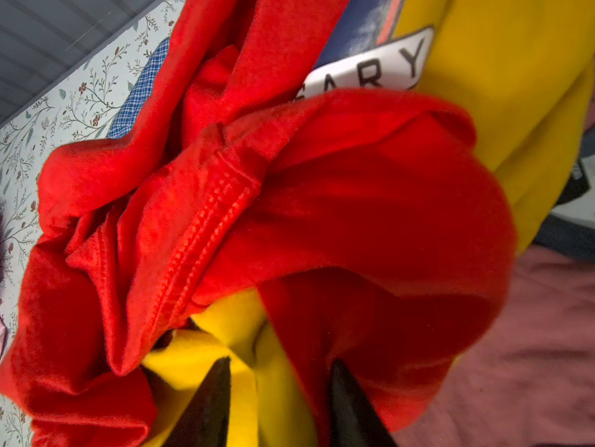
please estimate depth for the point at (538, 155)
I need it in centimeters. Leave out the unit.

11.1

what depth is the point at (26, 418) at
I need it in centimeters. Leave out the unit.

32.0

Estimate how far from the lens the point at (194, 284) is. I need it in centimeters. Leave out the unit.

10.1

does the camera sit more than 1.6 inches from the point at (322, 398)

Yes

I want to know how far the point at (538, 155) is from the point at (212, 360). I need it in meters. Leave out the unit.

0.156

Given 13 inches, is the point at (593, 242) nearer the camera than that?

Yes

